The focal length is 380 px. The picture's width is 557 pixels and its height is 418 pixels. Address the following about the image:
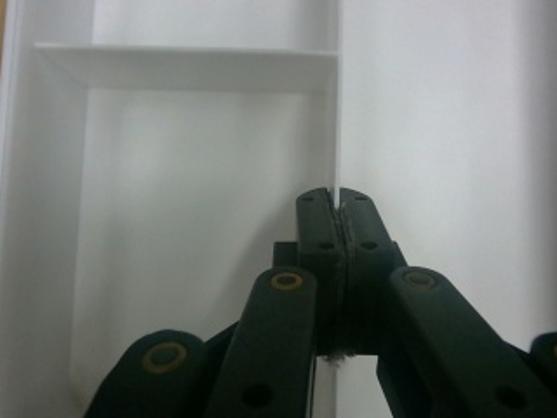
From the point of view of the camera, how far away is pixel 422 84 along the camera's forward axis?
0.19 meters

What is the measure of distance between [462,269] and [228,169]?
123mm

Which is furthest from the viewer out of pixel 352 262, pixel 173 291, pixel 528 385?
pixel 173 291

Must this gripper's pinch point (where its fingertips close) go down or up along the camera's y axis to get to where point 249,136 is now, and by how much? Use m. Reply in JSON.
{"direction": "up", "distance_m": 0.043}

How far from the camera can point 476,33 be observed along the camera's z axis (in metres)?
0.20

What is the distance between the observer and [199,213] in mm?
181

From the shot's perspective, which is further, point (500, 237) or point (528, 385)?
point (500, 237)

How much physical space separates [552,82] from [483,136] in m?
0.05

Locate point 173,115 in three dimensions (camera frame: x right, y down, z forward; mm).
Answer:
(-51, -46, 187)

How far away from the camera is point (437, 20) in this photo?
0.20m

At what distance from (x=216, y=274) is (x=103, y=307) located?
0.05m

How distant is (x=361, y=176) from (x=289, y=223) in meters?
0.04

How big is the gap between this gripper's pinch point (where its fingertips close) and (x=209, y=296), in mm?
85

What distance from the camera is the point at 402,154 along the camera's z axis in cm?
18.8

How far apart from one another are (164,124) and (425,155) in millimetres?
131

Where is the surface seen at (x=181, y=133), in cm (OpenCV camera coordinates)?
(-4.7, -3.7, 18.6)

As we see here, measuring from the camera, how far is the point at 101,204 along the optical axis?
18.3 centimetres

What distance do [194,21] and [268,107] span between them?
2.50 inches

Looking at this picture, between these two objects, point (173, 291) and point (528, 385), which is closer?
point (528, 385)

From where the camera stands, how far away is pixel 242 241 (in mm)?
179

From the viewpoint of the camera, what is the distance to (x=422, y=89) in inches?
7.58

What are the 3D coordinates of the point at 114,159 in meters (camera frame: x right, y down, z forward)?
(-0.079, -0.024, 0.185)

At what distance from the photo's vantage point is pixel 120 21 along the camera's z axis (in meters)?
0.20

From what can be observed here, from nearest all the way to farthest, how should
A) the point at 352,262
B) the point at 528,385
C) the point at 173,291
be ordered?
the point at 528,385
the point at 352,262
the point at 173,291

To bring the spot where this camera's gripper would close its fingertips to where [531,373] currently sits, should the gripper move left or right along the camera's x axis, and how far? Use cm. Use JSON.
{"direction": "right", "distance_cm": 2.1}

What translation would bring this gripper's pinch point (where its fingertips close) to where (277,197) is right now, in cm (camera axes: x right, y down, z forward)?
(-1.5, -1.3, 6.8)
